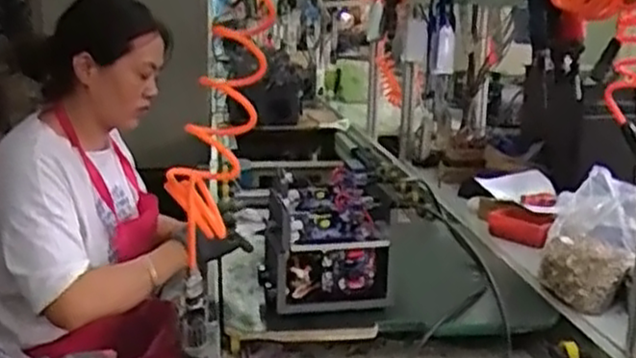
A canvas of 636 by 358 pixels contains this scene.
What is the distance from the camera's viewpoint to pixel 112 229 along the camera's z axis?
1.420 m

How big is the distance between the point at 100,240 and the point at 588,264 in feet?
2.821

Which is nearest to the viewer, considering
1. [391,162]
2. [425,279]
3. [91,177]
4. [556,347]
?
[556,347]

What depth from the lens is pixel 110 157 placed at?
4.522ft

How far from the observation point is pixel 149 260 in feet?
4.245

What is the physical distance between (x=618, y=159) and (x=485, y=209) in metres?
0.382

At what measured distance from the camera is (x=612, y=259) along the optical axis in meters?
1.345

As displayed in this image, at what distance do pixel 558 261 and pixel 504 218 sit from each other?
0.422m

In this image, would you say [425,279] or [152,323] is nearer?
[152,323]

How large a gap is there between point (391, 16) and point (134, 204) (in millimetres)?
1397

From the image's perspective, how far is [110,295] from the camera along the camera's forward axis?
1.264 meters

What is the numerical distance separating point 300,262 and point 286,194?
19.3 cm

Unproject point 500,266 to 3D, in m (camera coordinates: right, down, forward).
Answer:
(0.407, 0.194, 1.688)

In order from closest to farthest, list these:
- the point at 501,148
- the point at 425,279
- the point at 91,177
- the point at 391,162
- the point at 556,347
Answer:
the point at 556,347, the point at 91,177, the point at 425,279, the point at 501,148, the point at 391,162

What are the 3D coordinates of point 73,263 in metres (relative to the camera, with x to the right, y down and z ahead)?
(-0.421, 0.145, 1.298)

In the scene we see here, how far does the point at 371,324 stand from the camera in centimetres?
128.2

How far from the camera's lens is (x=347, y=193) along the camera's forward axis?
4.671 feet

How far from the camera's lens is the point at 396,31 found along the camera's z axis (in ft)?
8.682

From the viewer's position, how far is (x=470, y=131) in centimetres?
264.2

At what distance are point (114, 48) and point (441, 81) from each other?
1028mm

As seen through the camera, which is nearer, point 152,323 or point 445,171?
point 152,323

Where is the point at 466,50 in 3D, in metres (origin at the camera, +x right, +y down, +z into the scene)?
(0.412, -0.357, 2.108)

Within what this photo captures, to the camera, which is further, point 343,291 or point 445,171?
point 445,171
